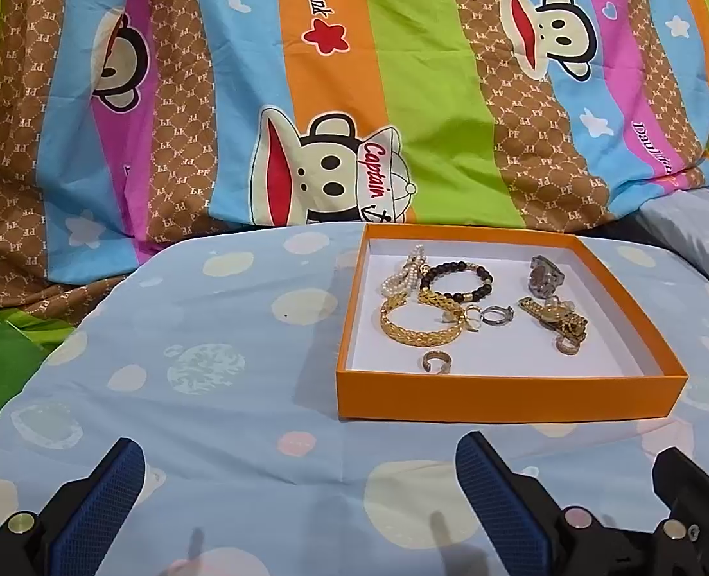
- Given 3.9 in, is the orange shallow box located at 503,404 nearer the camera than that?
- no
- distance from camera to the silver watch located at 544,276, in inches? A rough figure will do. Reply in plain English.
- From the lens, the silver watch located at 544,276 is about 12 in away.
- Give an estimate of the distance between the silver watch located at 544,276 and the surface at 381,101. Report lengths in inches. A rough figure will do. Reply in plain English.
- Between the silver watch located at 544,276 and the surface at 381,101, the distance is 13 in.
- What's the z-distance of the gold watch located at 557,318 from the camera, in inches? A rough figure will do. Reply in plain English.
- In camera coordinates, the gold watch located at 557,318 has a depth of 10 in.
